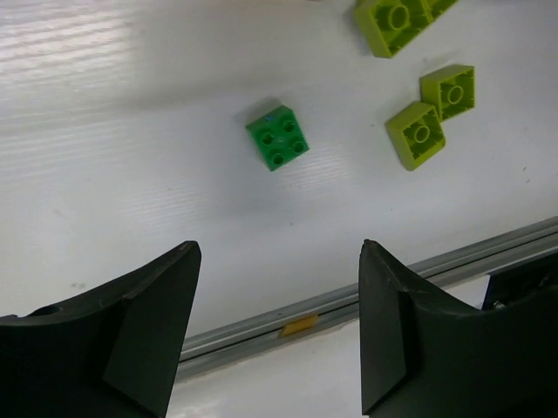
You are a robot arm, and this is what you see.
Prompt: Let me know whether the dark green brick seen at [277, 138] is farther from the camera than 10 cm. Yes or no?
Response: yes

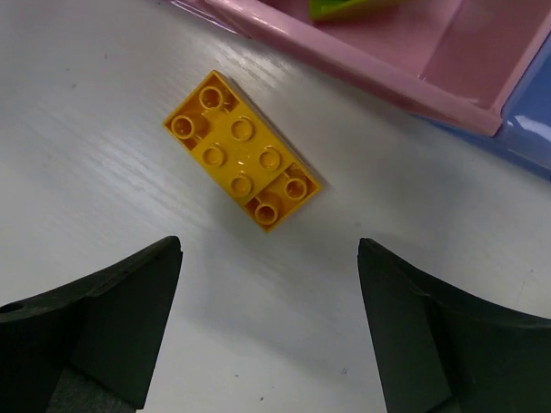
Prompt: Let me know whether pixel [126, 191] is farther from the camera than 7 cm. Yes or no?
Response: yes

